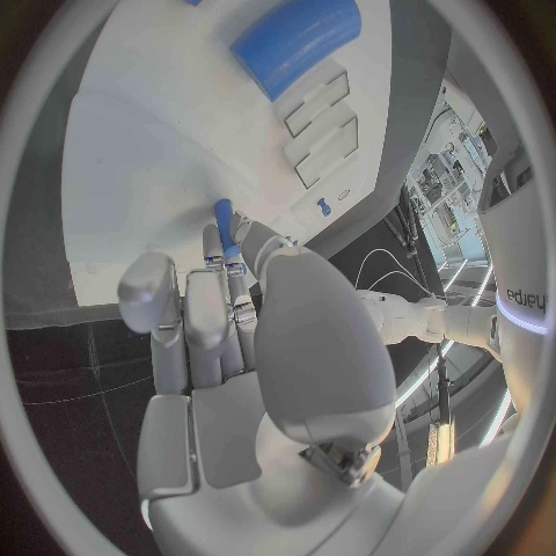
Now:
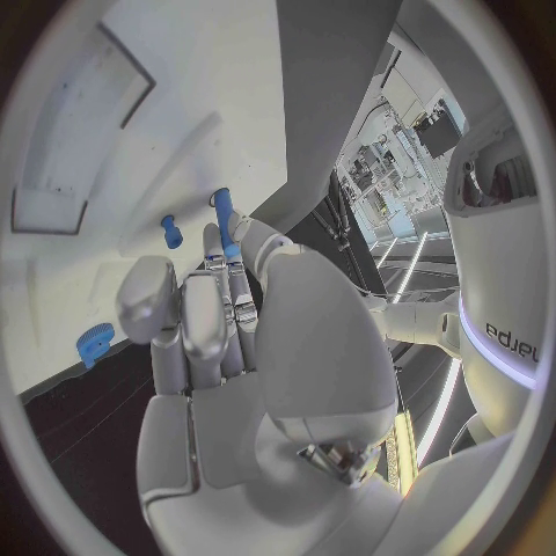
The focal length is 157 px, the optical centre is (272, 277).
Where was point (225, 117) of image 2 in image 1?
[357, 154]
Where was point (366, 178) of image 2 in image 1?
[436, 190]
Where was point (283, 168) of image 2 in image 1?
[372, 181]
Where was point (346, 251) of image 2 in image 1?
[414, 259]
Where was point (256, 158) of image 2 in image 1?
[362, 174]
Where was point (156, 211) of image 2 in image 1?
[316, 193]
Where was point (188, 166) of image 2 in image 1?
[337, 174]
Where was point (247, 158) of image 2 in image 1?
[358, 174]
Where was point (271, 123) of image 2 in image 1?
[373, 156]
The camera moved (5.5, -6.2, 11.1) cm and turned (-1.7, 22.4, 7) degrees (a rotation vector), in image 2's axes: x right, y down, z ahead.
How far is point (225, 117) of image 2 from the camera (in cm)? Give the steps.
Same point in image 1: (357, 154)
Lens distortion: too large to triangulate
Estimated depth ≈ 7.8 cm
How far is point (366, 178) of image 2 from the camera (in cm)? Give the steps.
Same point in image 1: (436, 190)
Lens distortion: too large to triangulate
Estimated depth ≈ 268.0 cm
